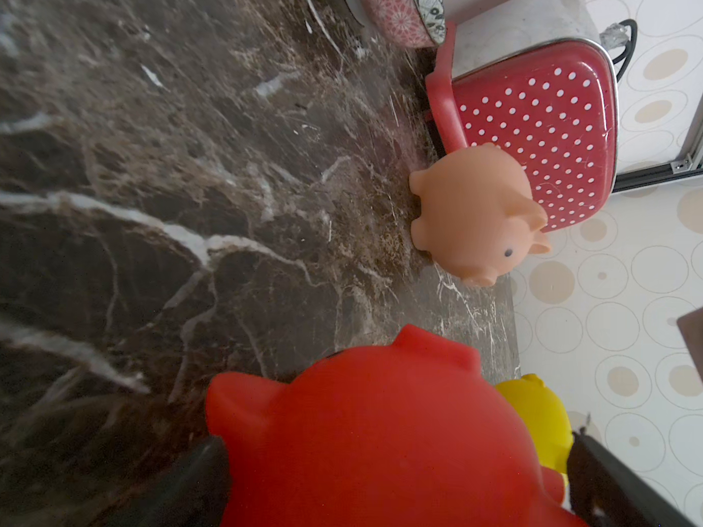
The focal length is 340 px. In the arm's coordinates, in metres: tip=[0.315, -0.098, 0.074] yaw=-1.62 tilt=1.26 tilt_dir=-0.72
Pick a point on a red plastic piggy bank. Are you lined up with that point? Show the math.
Red plastic piggy bank: at (384, 459)
Spot straight below the gripper: (395, 452)
Gap right in the image ≈ -0.014 m
Gap up in the image ≈ 0.000 m
Image right, in the arm's axes = (cos(yaw), sin(yaw)) = (cos(-1.62), sin(-1.62)) = (-0.049, -0.999)
Image up, in the arm's axes = (-sin(yaw), cos(yaw)) = (0.999, -0.049)
Move = gap right × image right + gap up × image up = -0.014 × (-0.049, -0.999) + 0.000 × (0.999, -0.049) = (0.001, 0.014) m
Target = tip + move = (0.315, -0.098) + (0.001, 0.014) = (0.316, -0.084) m
Length of the move = √(0.001² + 0.014²) = 0.014 m
Lined up (within 0.02 m)? 0.014 < 0.02, so yes
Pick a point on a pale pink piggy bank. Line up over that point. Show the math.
Pale pink piggy bank: at (478, 226)
Spot straight below the gripper: (395, 452)
Gap right in the image ≈ 0.158 m
Gap up in the image ≈ 0.136 m
Image right, in the arm's axes = (cos(yaw), sin(yaw)) = (cos(-1.62), sin(-1.62)) = (-0.049, -0.999)
Image up, in the arm's axes = (-sin(yaw), cos(yaw)) = (0.999, -0.049)
Move = gap right × image right + gap up × image up = 0.158 × (-0.049, -0.999) + 0.136 × (0.999, -0.049) = (0.128, -0.165) m
Target = tip + move = (0.315, -0.098) + (0.128, -0.165) = (0.443, -0.263) m
Length of the move = √(0.128² + (-0.165)²) = 0.209 m
Lined up already (within 0.02 m)? 0.209 ≥ 0.02, so no
